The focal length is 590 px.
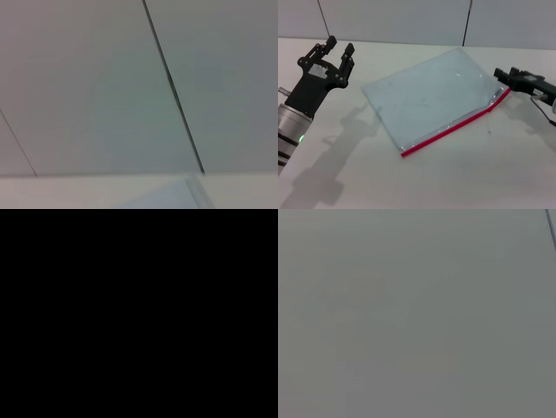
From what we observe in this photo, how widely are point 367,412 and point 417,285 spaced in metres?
0.12

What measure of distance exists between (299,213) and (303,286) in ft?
0.21

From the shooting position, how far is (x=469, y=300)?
1.669 feet

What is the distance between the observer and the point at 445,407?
0.47 m

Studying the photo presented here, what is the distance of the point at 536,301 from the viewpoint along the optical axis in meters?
0.53

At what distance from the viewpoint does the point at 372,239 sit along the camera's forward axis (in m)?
0.50

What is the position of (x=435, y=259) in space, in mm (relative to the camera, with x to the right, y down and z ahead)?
(16, -47, 512)

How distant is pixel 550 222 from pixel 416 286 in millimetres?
148

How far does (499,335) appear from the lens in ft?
1.66

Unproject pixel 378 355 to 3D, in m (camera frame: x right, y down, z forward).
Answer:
(-0.031, 0.034, 0.473)

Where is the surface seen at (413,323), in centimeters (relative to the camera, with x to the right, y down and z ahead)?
(-0.3, 0.8, 48.9)

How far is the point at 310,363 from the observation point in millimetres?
457

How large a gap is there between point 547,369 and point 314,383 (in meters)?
0.20

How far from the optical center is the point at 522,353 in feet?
1.66

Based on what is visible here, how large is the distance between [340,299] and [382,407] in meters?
0.09

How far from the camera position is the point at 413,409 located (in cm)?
46.7

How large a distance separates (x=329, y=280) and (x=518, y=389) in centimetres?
18.1

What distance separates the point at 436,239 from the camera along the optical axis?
0.52 metres
